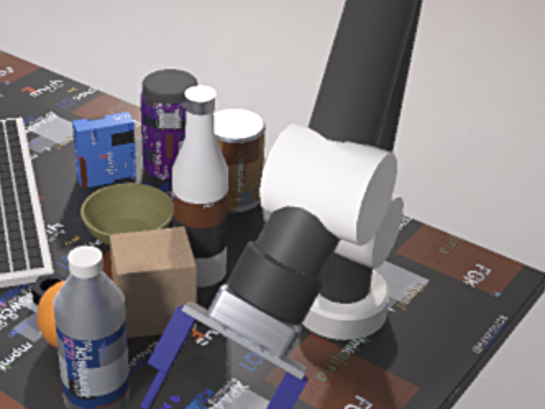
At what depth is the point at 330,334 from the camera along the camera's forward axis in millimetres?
1038

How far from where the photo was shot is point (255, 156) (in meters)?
1.184

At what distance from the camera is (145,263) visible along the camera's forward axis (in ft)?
3.257

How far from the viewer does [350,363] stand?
101.7 centimetres

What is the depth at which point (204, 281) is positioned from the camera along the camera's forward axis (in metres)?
1.101

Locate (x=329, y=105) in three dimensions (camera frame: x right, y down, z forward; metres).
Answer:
(0.045, -0.078, 0.789)

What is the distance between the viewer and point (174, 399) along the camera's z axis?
961mm

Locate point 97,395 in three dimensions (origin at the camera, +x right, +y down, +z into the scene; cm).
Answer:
(-16.5, 18.1, 91.4)

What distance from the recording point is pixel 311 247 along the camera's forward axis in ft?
2.526

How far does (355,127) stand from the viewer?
779 millimetres

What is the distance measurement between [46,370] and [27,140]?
458 millimetres

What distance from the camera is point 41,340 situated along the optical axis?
3.341ft

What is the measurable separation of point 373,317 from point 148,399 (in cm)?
30.8

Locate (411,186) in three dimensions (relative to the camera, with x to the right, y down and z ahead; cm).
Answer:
(38.8, -5.0, 281.6)
